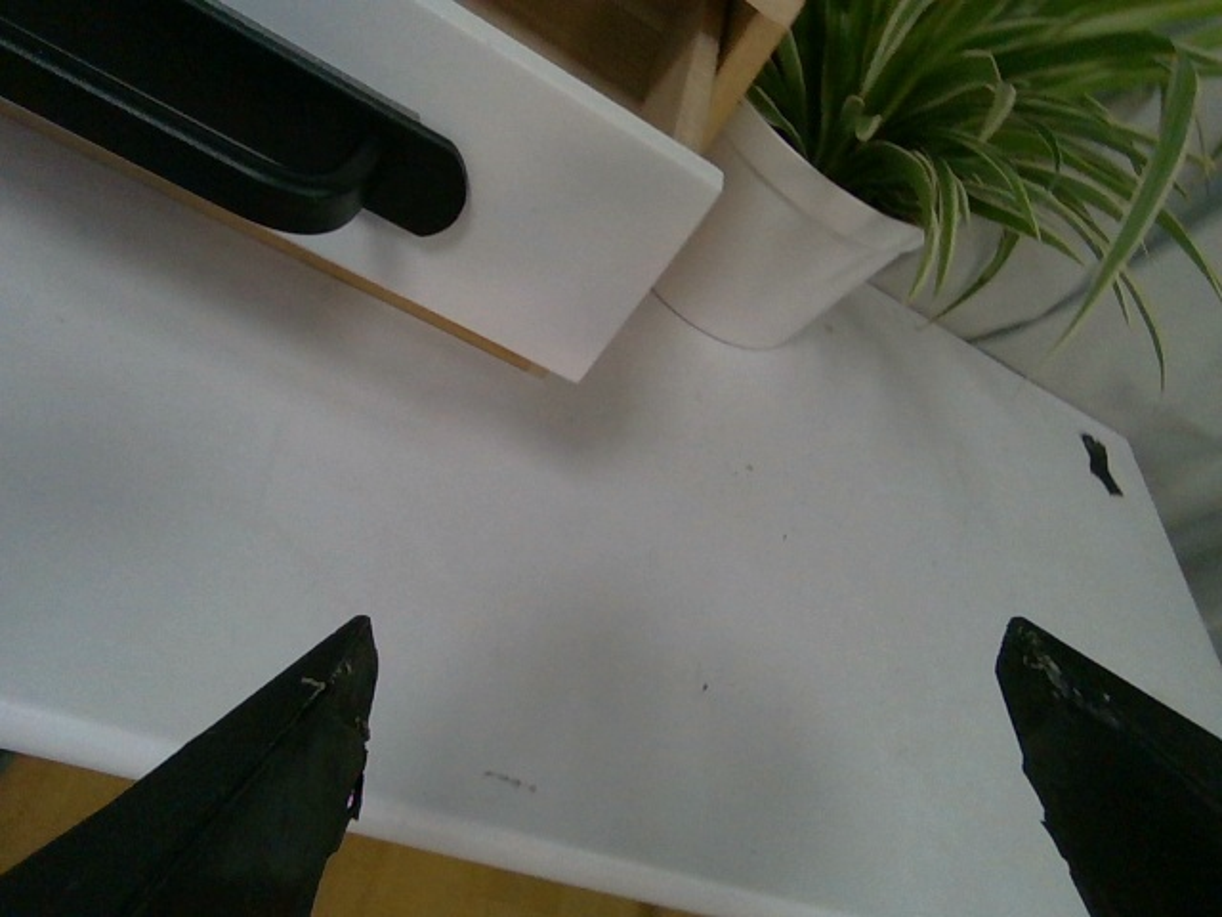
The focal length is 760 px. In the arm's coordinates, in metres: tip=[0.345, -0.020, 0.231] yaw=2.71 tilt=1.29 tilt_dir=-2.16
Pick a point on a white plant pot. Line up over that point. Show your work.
White plant pot: at (783, 237)
Where the gripper would land: (323, 916)
Gap right in the picture ≈ 0.137 m
Gap up in the picture ≈ 0.315 m
Picture right, in the arm's axes = (cos(yaw), sin(yaw)) = (cos(2.71), sin(2.71)) = (-0.908, 0.418)
Picture up, in the arm's axes = (-sin(yaw), cos(yaw)) = (-0.418, -0.908)
Move = gap right * picture right + gap up * picture up = 0.137 * (-0.908, 0.418) + 0.315 * (-0.418, -0.908) = (-0.256, -0.229) m
Target = tip + move = (0.345, -0.020) + (-0.256, -0.229) = (0.089, -0.249) m
Length of the move = sqrt((-0.256)^2 + (-0.229)^2) = 0.343 m
Lined up before moving (within 0.02 m)? 0.343 >= 0.02, so no
